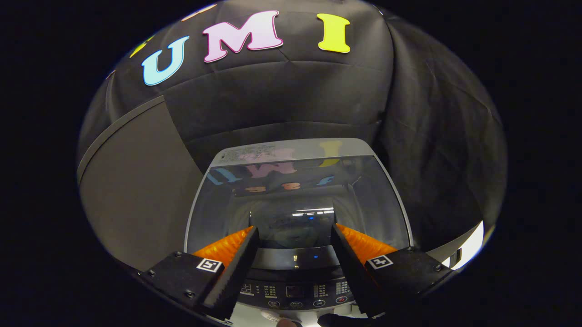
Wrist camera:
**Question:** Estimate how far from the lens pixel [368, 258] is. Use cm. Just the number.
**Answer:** 7.8

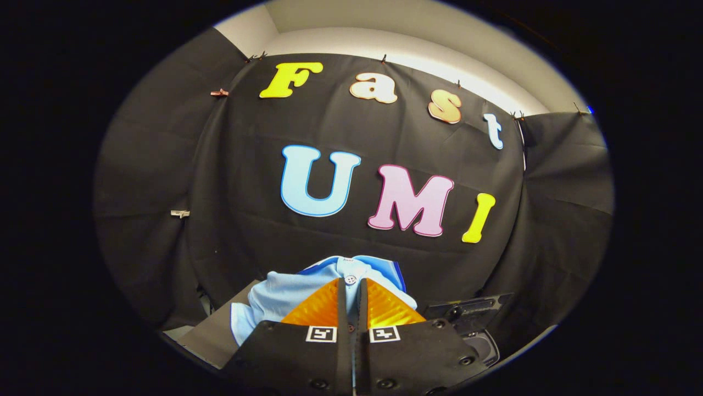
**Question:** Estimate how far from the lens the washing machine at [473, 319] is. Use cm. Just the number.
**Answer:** 34.0

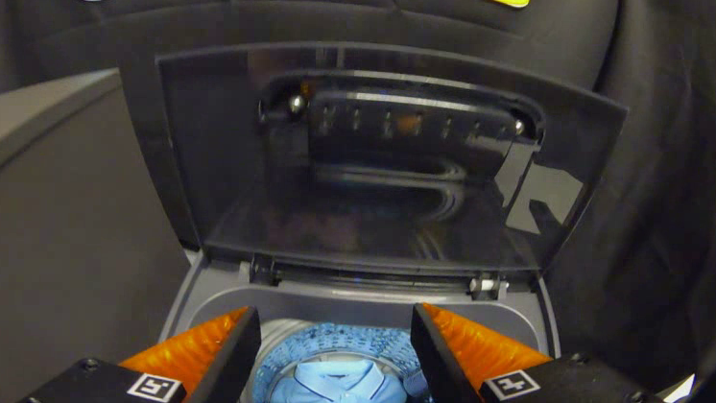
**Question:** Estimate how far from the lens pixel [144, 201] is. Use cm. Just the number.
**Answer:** 24.3

